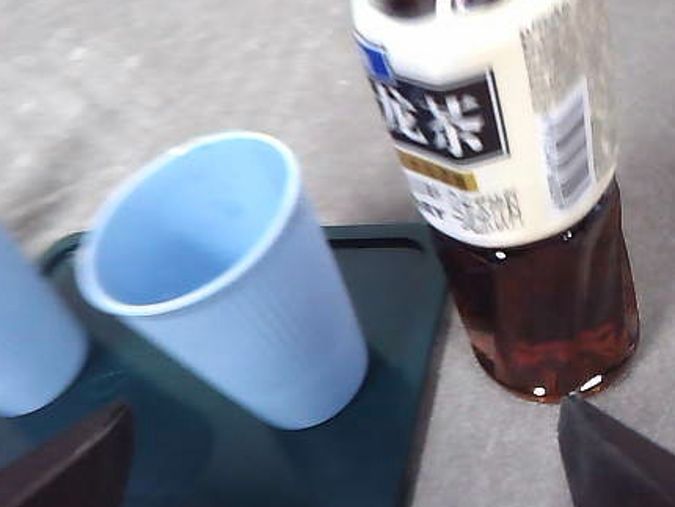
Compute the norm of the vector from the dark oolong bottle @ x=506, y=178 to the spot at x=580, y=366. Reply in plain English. Estimated: 100 mm.
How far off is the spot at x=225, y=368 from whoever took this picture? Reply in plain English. Its depth is about 255 mm.
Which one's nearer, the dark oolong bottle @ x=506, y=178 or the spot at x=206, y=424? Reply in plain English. Going with the dark oolong bottle @ x=506, y=178.
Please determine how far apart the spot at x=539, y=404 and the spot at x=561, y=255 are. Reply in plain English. About 99 mm.
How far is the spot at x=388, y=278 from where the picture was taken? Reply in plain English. Around 335 mm.
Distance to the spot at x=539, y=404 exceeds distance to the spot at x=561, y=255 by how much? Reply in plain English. Roughly 79 mm farther from the camera.
